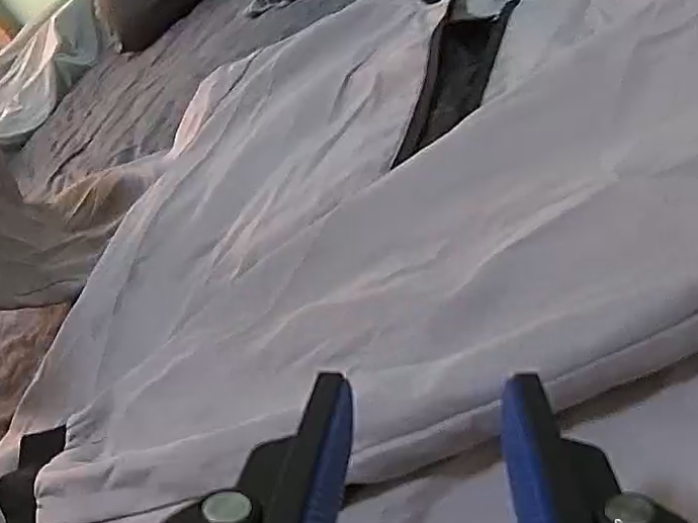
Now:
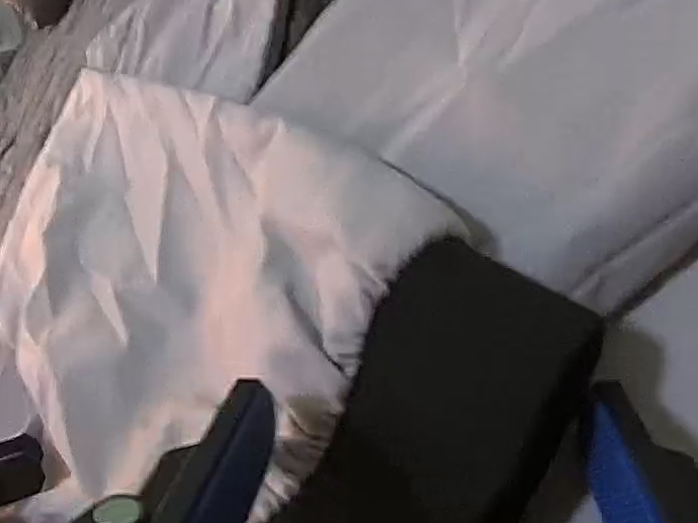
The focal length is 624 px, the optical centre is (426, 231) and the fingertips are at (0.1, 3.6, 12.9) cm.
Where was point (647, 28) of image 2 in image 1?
out of view
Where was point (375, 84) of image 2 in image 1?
[525, 175]
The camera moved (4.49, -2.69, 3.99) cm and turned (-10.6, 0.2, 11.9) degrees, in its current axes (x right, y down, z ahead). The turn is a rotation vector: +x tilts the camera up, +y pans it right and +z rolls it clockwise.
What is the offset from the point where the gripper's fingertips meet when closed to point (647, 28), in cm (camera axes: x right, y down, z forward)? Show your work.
Match in image 1: out of view, so can't triangulate
Depth by eye ≈ 12.8 cm
Right of the camera ≈ 5.0 cm
Down from the camera ≈ -4.5 cm
Offset = (right, down, depth) − fingertips = (5.0, -4.5, 12.8) − (0.1, 3.6, 12.9) = (4.9, -8.1, -0.1) cm
Would the fingertips close on that exact spot? no
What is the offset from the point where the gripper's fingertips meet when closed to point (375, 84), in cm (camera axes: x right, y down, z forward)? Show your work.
Match in image 1: (525, 175)
Lens distortion: small
Without the rotation = (525, 175) rotated by (10.6, -0.2, -11.9) degrees = (500, 36)
Shift in x = 500 − 375 = 125 px
Pixels from centre = 500 − 426 = 74 px
Depth = (focal length × move right − pixels from centre × move ahead) ÷ shift = (624 × 4.49 − 74 × 3.99) ÷ 125 = (2801.76 − 295.26) ÷ 125 = 2506.5 ÷ 125 = 20.1 cm
Right of the camera = (x − centre x) × depth ÷ focal length = (375 − 426) × 20.1 ÷ 624 = -1.6 cm
Down from the camera = (y − centre y) × depth ÷ focal length = (84 − 231) × 20.1 ÷ 624 = -4.7 cm
Offset = (right, down, depth) − fingertips = (-1.6, -4.7, 20.1) − (0.1, 3.6, 12.9) = (-1.7, -8.3, 7.2) cm
Would the fingertips close on that exact spot? no
